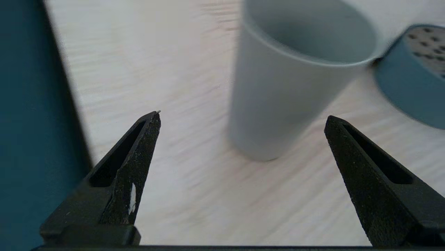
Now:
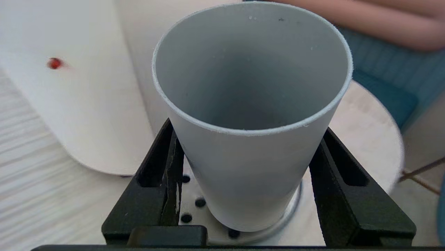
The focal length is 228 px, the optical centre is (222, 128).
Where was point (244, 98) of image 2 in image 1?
out of view
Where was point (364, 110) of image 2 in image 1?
out of view
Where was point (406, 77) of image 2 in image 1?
out of view
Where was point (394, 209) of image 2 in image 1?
on the gripper
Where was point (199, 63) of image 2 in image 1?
out of view
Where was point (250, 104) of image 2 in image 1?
out of view
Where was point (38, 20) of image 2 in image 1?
out of view
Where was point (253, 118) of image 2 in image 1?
out of view
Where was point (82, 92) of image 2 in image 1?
out of view
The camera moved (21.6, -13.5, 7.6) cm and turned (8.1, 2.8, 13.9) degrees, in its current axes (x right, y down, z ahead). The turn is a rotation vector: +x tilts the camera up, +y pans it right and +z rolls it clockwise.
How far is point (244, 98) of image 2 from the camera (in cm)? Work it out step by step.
Same point in image 1: out of view, so can't triangulate
Estimated depth: about 14.4 cm
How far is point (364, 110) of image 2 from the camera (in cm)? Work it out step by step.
Same point in image 1: out of view, so can't triangulate
Estimated depth: about 34.3 cm
